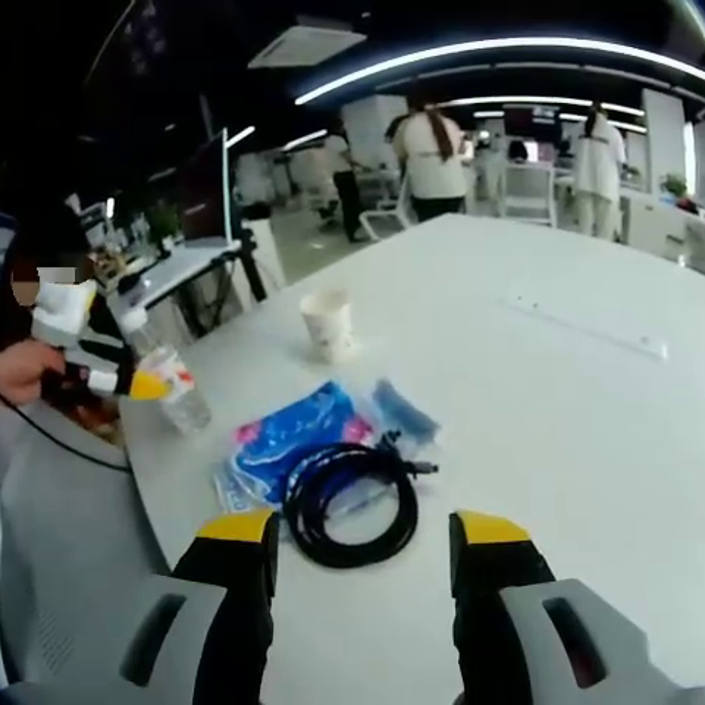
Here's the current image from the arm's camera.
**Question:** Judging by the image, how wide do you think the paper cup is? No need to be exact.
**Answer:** The real width of the paper cup is roughly 6 cm.

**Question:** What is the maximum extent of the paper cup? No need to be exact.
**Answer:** The longest measurement of the paper cup is around 10 cm.

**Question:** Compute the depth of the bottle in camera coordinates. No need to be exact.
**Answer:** From the lens, the bottle is about 33 cm away.

